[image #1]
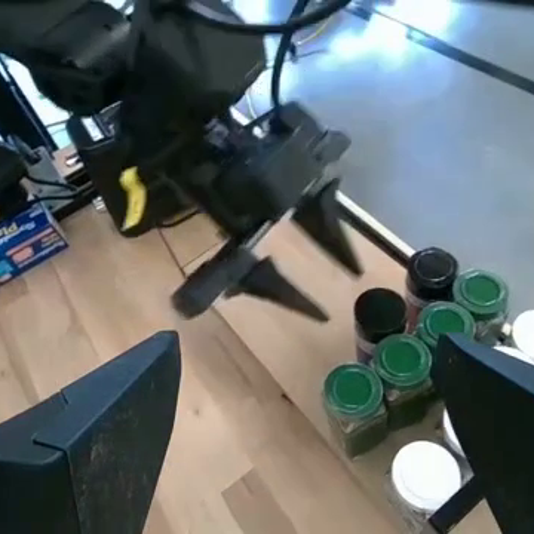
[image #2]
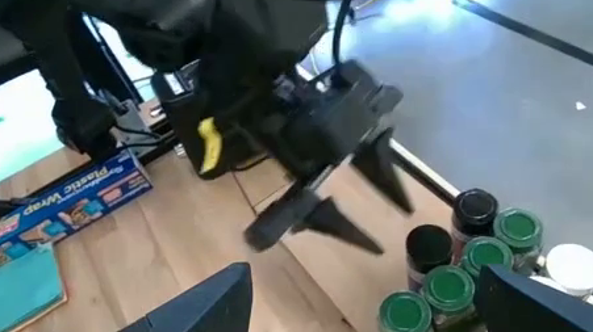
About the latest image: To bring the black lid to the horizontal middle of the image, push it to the left.
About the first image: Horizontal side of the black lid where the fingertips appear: left
